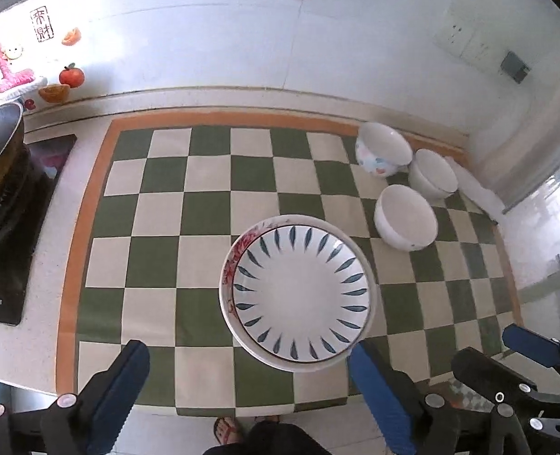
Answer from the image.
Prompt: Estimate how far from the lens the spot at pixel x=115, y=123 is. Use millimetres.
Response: 476

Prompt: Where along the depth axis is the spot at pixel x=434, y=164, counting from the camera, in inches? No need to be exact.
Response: 20

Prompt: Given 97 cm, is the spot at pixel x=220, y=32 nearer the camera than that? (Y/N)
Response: Y.

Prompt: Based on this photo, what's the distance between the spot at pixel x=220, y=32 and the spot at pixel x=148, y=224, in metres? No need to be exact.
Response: 0.36

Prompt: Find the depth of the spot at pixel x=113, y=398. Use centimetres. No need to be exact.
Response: 7

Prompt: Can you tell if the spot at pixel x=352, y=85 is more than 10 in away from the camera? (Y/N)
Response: Y.

